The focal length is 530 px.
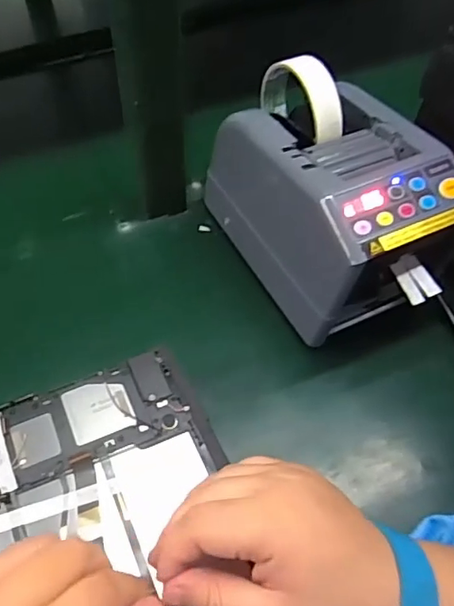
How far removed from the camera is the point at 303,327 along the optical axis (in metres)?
0.42

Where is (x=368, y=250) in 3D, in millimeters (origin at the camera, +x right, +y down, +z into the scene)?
(86, -31, 336)

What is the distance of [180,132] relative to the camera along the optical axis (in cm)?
45.7

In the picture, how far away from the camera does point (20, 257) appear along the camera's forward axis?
473 millimetres

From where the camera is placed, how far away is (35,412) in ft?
1.11

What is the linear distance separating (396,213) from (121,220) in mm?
264

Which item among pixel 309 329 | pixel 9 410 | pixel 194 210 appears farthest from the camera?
pixel 194 210

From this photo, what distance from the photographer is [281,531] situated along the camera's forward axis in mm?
207

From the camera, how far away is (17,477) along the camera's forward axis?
311 mm

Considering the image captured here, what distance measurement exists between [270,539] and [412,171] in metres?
0.26

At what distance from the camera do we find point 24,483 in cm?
30.9

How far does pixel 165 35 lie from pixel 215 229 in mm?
180

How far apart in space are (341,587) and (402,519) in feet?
0.52

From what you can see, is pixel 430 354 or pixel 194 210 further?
pixel 194 210

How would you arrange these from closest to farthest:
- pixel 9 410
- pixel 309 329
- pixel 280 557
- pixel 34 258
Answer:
pixel 280 557 → pixel 9 410 → pixel 309 329 → pixel 34 258

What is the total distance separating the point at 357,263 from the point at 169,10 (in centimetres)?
21.6

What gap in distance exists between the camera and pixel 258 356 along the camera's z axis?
0.44 meters

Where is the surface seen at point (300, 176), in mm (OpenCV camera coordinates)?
(47, -82, 358)

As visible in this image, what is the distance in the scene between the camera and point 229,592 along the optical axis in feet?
0.71

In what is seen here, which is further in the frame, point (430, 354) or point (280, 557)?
point (430, 354)

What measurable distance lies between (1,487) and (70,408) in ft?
0.21

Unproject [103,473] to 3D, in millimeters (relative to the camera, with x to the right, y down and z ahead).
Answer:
(-78, 107, 316)
